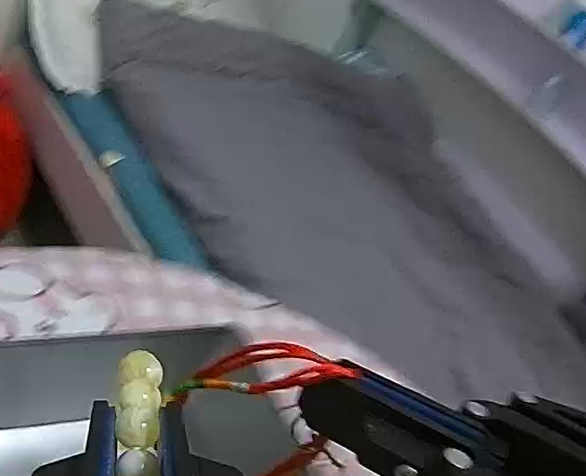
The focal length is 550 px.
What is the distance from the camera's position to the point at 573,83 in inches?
54.97

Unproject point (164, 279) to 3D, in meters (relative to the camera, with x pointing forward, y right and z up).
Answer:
(0.317, -0.075, -0.024)

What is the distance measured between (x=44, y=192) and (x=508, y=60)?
135.2cm

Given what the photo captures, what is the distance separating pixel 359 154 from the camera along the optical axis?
1247 millimetres

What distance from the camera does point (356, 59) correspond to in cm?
186.8

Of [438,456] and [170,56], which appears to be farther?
[170,56]

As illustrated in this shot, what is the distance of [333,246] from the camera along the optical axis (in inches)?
35.63

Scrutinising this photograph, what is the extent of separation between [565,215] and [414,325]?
34.62 inches

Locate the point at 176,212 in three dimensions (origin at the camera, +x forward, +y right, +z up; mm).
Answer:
(863, -183, 40)

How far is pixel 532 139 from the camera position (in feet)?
5.00

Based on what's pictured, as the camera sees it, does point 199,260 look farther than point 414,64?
No

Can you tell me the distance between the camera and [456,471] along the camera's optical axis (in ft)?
0.40

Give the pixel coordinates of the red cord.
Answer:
(258, 370)

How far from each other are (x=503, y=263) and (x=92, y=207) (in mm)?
898

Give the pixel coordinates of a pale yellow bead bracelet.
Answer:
[138,396]

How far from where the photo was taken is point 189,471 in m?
0.09

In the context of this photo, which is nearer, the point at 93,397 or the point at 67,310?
the point at 93,397

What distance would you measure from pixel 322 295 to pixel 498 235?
2.550 feet

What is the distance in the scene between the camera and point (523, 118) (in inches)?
60.53
